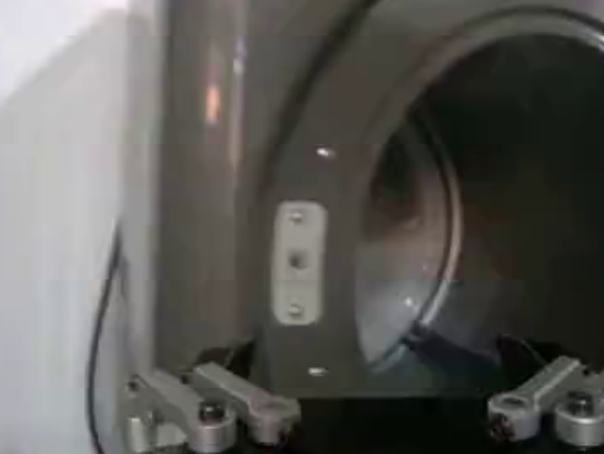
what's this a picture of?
it's a close view of the round opening of a grey front-loading machine, like a washer or dryer, with metal gripper parts at the bottom of the frame.
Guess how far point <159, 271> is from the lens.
39.4 cm
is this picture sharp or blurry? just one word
blurry
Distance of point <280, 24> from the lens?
37.7 cm
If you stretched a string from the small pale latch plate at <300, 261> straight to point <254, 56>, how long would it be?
14.4 cm
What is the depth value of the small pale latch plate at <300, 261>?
40.3 cm
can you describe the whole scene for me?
a grey machine with a big round opening, like a washer or dryer, fills most of the view, and its inside is dark with some shiny metal showing. a pale plate with screws sits on the rim, and a white surface with a dark cable runs along the left. silver gripper linkages poke in at both bottom corners.
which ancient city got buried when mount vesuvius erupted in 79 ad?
pompeii was buried by that eruption.
